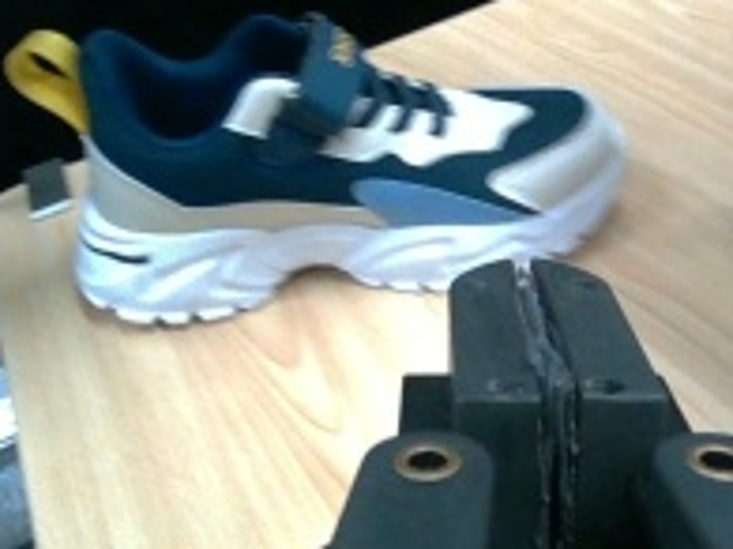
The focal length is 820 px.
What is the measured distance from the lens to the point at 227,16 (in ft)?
3.716

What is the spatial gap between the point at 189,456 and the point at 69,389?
68 mm

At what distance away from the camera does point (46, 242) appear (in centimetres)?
40.7

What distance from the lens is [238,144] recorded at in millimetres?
288

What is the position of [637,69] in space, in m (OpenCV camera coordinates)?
(0.142, -0.108, 0.417)

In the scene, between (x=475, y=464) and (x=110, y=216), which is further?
(x=110, y=216)

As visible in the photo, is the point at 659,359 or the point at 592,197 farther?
the point at 592,197

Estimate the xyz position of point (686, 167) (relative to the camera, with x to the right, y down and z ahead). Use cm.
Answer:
(14.0, -4.7, 34.6)

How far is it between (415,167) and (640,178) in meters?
0.114

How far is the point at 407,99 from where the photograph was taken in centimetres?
30.5

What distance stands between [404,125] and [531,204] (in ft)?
0.182

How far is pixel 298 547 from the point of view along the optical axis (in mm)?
246

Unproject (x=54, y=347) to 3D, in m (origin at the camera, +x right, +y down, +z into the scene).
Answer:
(-0.124, 0.030, 0.344)

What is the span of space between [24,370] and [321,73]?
169 mm

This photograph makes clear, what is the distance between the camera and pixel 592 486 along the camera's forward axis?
0.074 meters

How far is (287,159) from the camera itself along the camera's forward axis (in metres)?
0.291

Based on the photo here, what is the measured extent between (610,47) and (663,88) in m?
0.055

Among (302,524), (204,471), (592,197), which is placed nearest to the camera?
(302,524)

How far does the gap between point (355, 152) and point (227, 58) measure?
69 mm

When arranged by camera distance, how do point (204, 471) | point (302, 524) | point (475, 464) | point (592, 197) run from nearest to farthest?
point (475, 464) → point (302, 524) → point (204, 471) → point (592, 197)

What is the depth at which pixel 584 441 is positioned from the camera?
7.4 centimetres

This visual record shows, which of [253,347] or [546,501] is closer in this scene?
[546,501]

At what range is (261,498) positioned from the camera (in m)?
0.263
